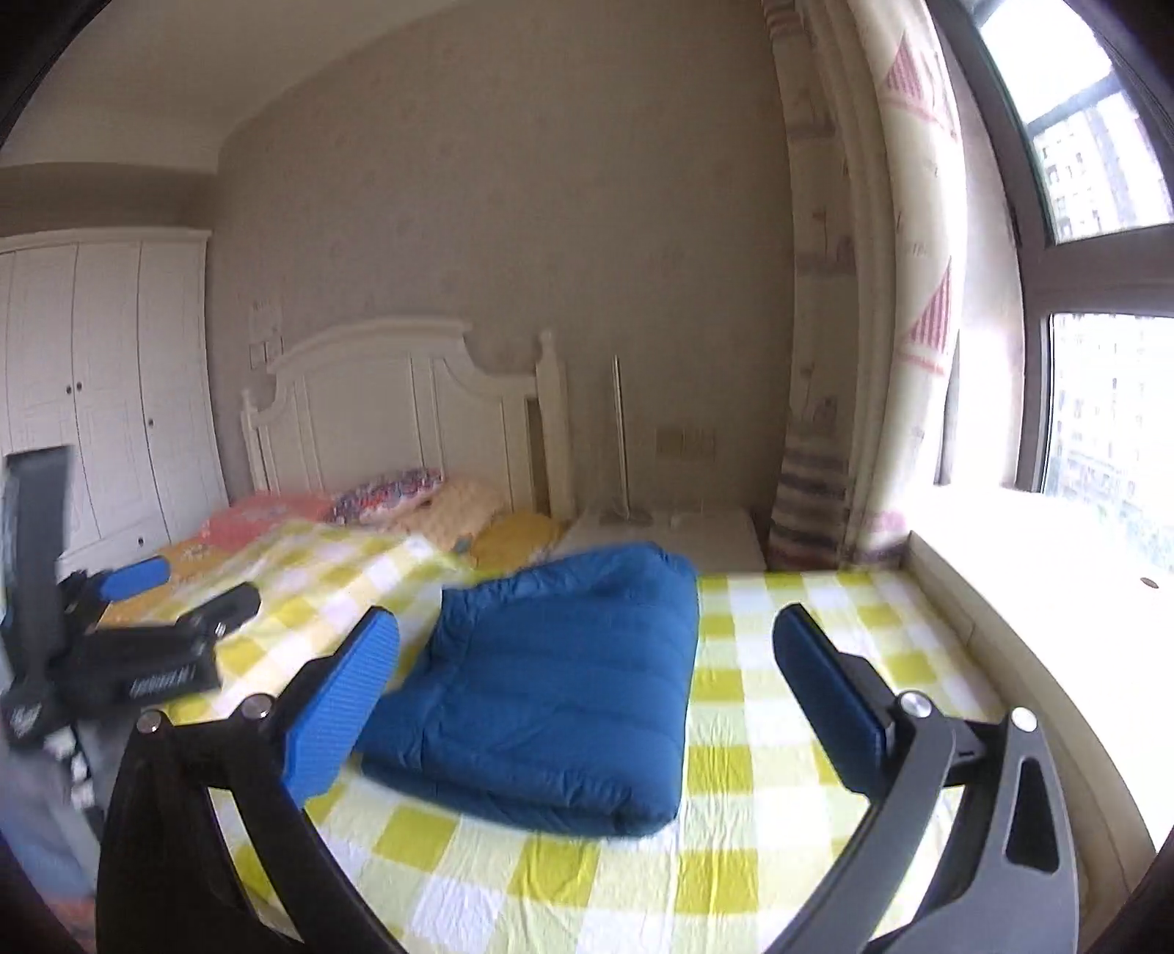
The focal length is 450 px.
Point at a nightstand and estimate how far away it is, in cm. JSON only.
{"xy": [719, 541], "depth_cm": 109.7}
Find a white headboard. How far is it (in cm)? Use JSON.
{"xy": [381, 395], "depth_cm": 145.5}
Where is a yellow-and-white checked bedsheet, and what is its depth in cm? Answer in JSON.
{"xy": [764, 820], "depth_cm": 25.3}
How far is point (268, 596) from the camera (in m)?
0.533
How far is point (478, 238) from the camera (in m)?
1.278
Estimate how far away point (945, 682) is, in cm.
33.0
